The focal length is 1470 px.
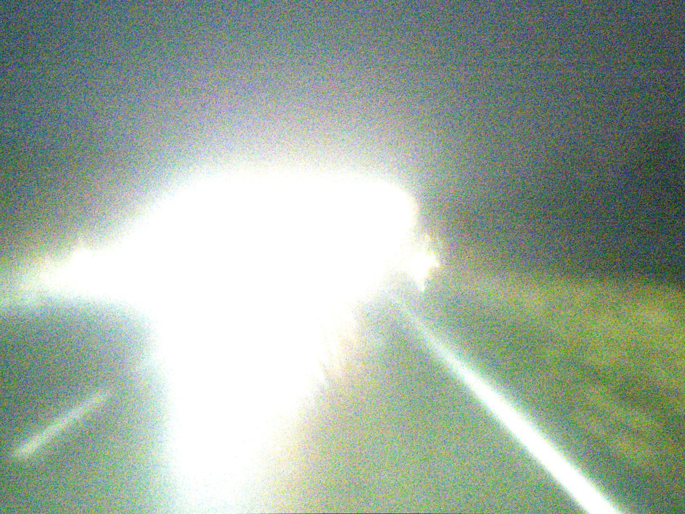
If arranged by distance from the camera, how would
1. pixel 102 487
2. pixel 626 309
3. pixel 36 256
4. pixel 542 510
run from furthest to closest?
pixel 36 256
pixel 626 309
pixel 102 487
pixel 542 510

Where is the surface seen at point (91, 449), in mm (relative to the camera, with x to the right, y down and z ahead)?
(-1776, 1356, 10417)

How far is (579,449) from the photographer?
10.2 metres

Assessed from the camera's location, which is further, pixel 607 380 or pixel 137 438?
pixel 607 380

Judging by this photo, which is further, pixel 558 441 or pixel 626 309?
pixel 626 309

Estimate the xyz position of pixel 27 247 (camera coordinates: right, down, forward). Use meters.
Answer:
(-9.86, -0.30, 45.97)

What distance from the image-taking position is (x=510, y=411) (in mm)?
12646

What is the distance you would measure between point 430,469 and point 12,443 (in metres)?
3.05

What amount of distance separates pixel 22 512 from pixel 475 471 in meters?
3.03

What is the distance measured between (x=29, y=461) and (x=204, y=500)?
2324 millimetres

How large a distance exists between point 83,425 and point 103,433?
73cm

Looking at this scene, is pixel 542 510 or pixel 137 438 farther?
pixel 137 438

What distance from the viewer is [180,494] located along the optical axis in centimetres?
862

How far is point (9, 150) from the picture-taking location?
46.5m

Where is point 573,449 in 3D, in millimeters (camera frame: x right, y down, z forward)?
(1576, 1300, 9991)

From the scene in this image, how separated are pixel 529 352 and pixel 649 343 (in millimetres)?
1844

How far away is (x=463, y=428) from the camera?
455 inches

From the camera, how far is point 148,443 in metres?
10.6

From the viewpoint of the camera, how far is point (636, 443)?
428 inches

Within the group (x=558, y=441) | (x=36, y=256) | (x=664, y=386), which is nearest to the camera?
(x=558, y=441)

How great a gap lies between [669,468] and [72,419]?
4.79 meters

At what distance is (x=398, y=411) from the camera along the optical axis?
12542 millimetres

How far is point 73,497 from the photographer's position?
841 centimetres
